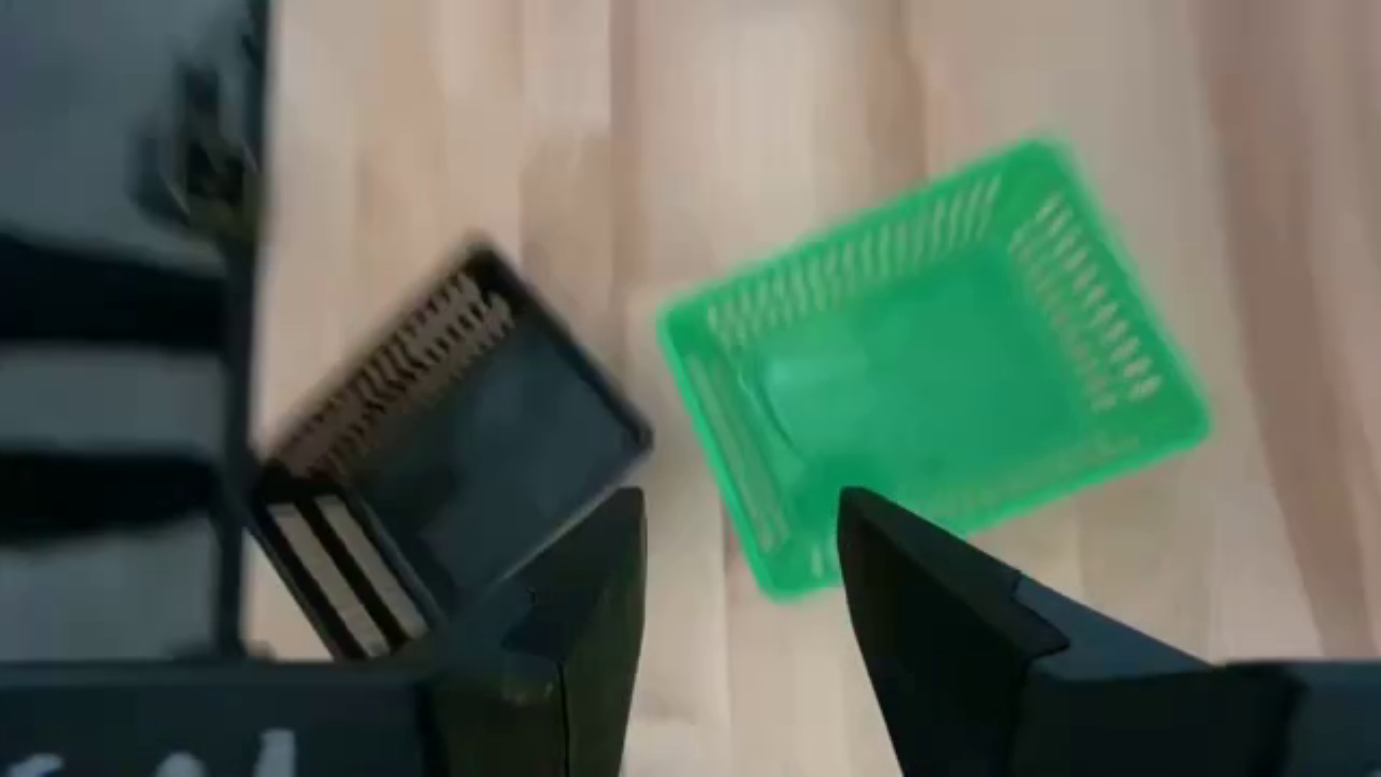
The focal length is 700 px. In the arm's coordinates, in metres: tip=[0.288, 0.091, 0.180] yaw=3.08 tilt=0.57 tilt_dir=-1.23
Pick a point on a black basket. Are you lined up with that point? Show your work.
Black basket: at (458, 452)
Going straight down, the gripper lands at: (821, 512)
Error right in the image ≈ -0.168 m
Error up in the image ≈ 0.027 m
Image right, in the arm's axes = (cos(yaw), sin(yaw)) = (cos(3.08), sin(3.08)) = (-0.998, 0.062)
Image up, in the arm's axes = (-sin(yaw), cos(yaw)) = (-0.062, -0.998)
Move = error right × image right + error up × image up = -0.168 × (-0.998, 0.062) + 0.027 × (-0.062, -0.998) = (0.166, -0.037) m
Target = tip + move = (0.288, 0.091) + (0.166, -0.037) = (0.454, 0.054) m
Distance to move = √(0.166² + (-0.037)²) = 0.170 m
Lined up (within 0.02 m)? 0.170 ≥ 0.02, so no
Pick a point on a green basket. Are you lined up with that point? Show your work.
Green basket: at (933, 363)
Going straight down, the gripper lands at: (821, 512)
Error right in the image ≈ 0.046 m
Error up in the image ≈ 0.061 m
Image right, in the arm's axes = (cos(yaw), sin(yaw)) = (cos(3.08), sin(3.08)) = (-0.998, 0.062)
Image up, in the arm's axes = (-sin(yaw), cos(yaw)) = (-0.062, -0.998)
Move = error right × image right + error up × image up = 0.046 × (-0.998, 0.062) + 0.061 × (-0.062, -0.998) = (-0.050, -0.058) m
Target = tip + move = (0.288, 0.091) + (-0.050, -0.058) = (0.238, 0.033) m
Distance to move = √((-0.050)² + (-0.058)²) = 0.077 m
Lined up (within 0.02 m)? 0.077 ≥ 0.02, so no
